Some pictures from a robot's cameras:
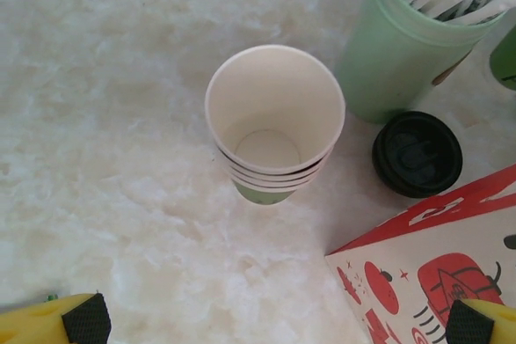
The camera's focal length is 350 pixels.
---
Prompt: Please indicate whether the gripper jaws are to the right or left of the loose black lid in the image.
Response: Left.

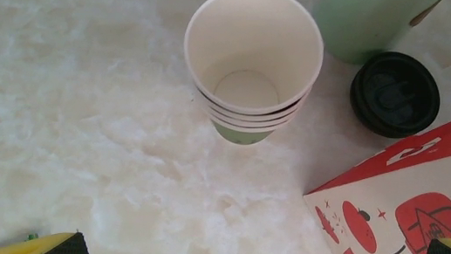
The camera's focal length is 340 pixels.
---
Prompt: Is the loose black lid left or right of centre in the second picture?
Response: Right.

